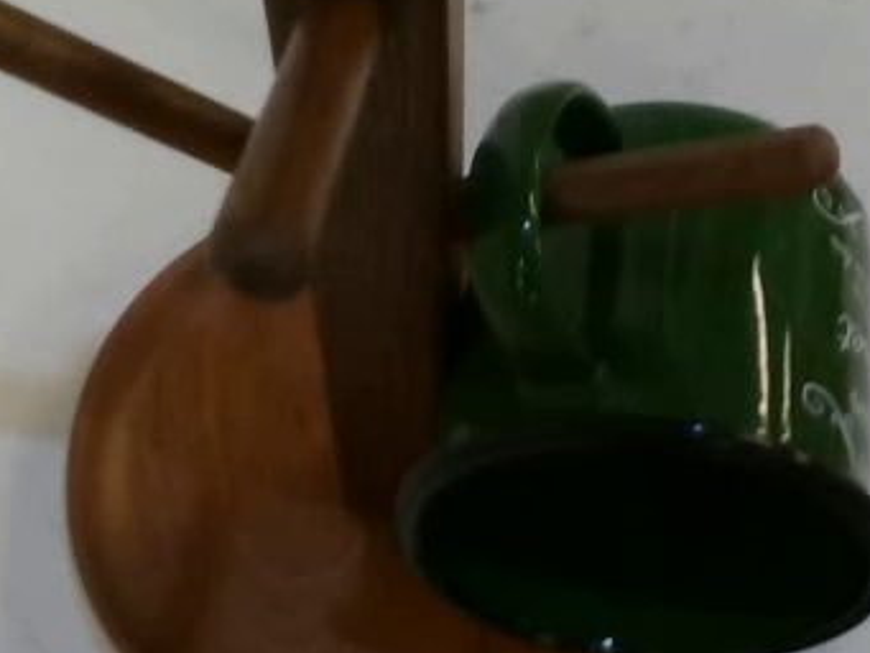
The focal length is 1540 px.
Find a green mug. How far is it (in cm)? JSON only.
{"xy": [639, 491], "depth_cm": 32.0}
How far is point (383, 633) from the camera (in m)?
0.36
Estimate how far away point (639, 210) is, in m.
0.24
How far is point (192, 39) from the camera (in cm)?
42.8
